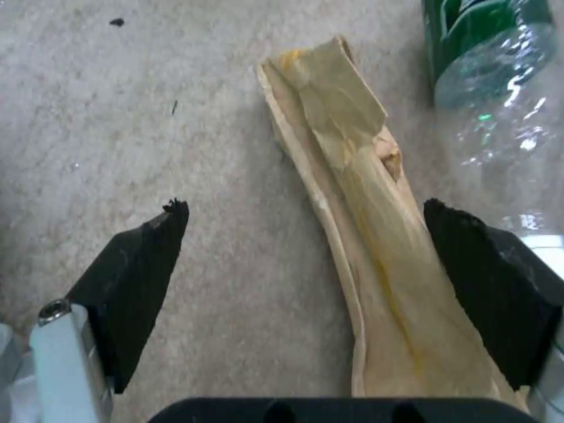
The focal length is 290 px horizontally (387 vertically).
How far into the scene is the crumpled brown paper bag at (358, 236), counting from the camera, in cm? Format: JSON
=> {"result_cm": 14.0}
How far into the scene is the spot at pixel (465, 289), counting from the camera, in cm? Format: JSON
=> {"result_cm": 9.9}
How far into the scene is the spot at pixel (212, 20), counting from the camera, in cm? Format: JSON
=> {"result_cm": 23.1}
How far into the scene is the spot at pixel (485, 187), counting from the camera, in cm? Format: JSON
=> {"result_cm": 16.2}
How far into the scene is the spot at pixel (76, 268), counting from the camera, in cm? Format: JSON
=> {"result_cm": 17.9}
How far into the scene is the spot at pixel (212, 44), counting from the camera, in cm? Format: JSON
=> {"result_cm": 22.4}
